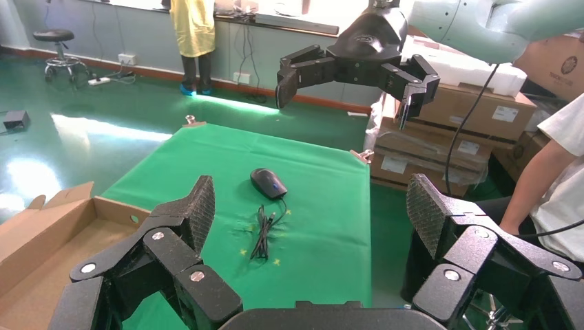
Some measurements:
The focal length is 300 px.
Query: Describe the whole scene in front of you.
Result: A black computer mouse with its cable bundled up lies on a green cloth-covered surface, with a cardboard box to the left. Your gripper's dark fingers reach in from the bottom, and another robot arm with a gripper hangs above. In the background there is a shiny green floor, a stool, stacked cardboard boxes and parts of two people, one in yellow clothing.
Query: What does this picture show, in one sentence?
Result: It shows a robot workspace where a wired computer mouse lies on a green surface between gripper fingers, with another robot arm overhead.
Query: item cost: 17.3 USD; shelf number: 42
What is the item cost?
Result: 17.3 USD
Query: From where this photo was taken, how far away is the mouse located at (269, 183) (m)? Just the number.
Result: 0.725
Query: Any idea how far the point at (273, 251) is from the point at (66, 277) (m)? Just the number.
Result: 0.341
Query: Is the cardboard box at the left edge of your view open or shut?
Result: The cardboard box on the left is open.
